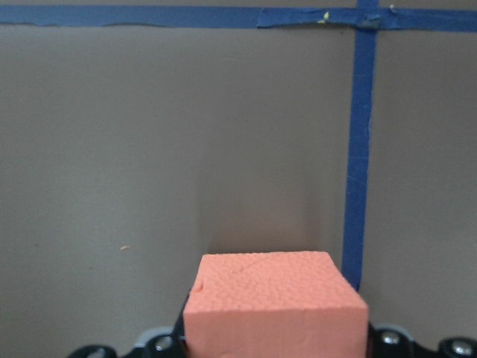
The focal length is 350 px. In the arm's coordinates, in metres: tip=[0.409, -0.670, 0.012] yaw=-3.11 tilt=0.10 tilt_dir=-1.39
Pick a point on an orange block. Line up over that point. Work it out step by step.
Orange block: pixel (270, 305)
Going straight down, the gripper lands at: (264, 295)
Gap right in the image ≈ 0.000 m
Gap up in the image ≈ 0.018 m, after correcting for the viewing angle (in raw pixels, the point is below the landing spot)
Image right, in the arm's axes = (cos(yaw), sin(yaw)) = (cos(-3.11), sin(-3.11)) = (-1.000, -0.032)
Image up, in the arm's axes = (-sin(yaw), cos(yaw)) = (0.032, -1.000)
Move = gap right × image right + gap up × image up = 0.000 × (-1.000, -0.032) + 0.018 × (0.032, -1.000) = (0.001, -0.018) m
Goal = tip + move = (0.409, -0.670) + (0.001, -0.018) = (0.410, -0.688) m
Length of the move = √(0.001² + (-0.018)²) = 0.018 m
Already lined up (within 0.02 m)? 0.018 < 0.02, so yes
